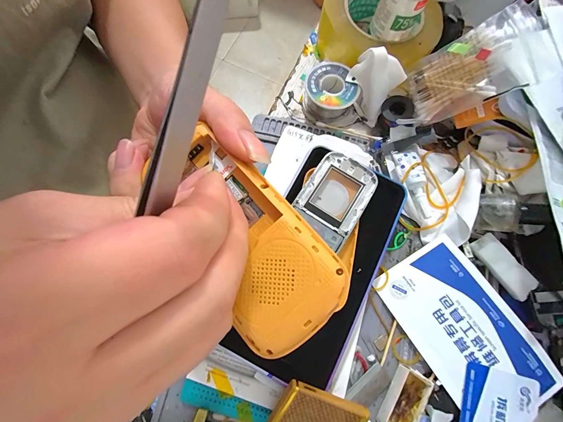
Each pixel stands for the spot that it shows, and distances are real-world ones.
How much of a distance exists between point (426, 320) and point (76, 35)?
0.415 meters

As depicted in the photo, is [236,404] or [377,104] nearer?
[236,404]

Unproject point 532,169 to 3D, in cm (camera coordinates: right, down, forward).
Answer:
(22.4, -3.7, 23.1)

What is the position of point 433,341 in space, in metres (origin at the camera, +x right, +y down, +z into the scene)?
(0.126, 0.107, 0.215)

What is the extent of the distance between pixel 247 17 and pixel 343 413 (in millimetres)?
1502

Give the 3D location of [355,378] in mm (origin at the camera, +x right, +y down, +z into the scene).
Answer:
(59, 135, 211)

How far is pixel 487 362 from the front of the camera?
0.679ft

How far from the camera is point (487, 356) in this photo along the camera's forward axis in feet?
0.681

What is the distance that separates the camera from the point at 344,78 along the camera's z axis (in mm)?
256

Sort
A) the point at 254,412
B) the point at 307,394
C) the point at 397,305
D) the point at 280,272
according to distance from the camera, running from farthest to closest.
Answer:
1. the point at 397,305
2. the point at 254,412
3. the point at 307,394
4. the point at 280,272

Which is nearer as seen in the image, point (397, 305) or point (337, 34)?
point (397, 305)

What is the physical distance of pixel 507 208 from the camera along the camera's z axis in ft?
0.731

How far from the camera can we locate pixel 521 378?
0.666 ft

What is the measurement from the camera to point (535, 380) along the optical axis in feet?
0.663

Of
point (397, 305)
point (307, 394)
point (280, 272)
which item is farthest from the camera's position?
point (397, 305)

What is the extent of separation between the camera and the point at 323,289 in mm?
103

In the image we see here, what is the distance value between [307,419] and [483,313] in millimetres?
163

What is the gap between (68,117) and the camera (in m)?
0.244

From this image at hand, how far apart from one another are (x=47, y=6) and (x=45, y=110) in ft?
0.263

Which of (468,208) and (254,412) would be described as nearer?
(254,412)

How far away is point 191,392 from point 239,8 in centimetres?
148.9

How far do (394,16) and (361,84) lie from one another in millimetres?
59

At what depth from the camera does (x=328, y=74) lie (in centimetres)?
25.7
